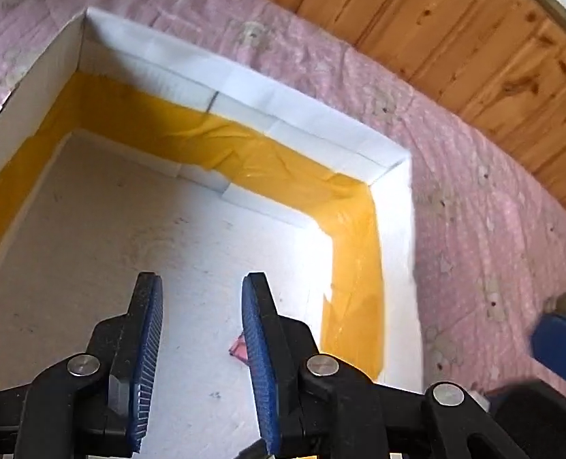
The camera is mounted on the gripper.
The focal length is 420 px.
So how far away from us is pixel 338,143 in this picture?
26.1cm

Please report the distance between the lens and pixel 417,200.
43.6cm

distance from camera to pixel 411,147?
47.1cm

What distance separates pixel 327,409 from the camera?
7.6cm

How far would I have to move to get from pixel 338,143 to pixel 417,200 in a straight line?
20.9cm

